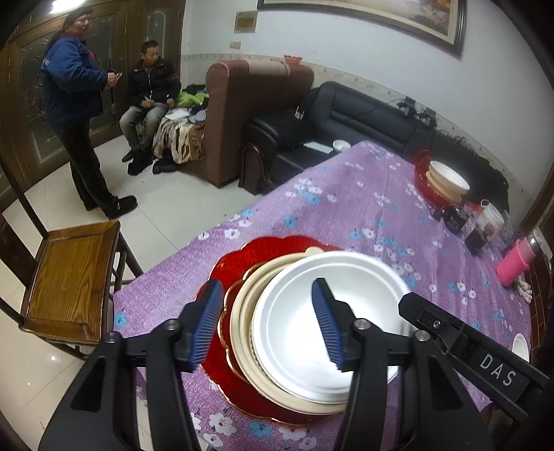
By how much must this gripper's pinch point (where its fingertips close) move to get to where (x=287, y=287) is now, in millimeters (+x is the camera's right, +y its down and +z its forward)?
(18, 15, 43)

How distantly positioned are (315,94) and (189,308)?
174.8 centimetres

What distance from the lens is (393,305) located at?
0.507 ft

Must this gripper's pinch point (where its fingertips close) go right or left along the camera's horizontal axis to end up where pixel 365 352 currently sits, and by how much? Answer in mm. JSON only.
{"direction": "right", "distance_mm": 35}

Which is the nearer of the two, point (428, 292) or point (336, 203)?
point (428, 292)

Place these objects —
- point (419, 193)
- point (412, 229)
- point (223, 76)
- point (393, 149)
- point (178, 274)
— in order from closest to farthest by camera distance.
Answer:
point (178, 274) → point (412, 229) → point (419, 193) → point (223, 76) → point (393, 149)

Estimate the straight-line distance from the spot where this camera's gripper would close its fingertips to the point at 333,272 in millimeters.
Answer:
82

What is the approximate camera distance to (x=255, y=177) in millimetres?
1456

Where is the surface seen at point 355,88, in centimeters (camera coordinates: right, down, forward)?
(72.9, -114.3, 138.0)

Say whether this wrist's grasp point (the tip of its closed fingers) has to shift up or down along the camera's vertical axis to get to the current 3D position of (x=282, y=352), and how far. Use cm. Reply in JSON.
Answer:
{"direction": "down", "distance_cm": 5.7}

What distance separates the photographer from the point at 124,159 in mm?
1685

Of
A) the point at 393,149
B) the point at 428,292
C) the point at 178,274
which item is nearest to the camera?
the point at 178,274

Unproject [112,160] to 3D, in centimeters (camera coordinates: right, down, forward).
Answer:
(-158.1, -68.7, 170.4)

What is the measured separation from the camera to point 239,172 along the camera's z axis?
5.148 feet

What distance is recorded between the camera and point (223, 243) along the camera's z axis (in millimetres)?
275

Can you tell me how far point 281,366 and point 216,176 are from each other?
146.4 centimetres

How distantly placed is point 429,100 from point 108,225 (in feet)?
6.763

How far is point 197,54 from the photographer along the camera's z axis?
2.041 meters

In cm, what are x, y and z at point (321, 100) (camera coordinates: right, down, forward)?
(41.6, -96.4, 137.7)

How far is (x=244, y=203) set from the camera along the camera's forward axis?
1.479 metres

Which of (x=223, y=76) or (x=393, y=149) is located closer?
(x=223, y=76)

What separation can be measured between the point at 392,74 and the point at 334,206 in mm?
1613

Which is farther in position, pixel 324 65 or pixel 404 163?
pixel 324 65

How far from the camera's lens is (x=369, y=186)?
1.491 ft

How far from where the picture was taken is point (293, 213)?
1.095ft

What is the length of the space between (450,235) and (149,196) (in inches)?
66.85

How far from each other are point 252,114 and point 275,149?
30.6cm
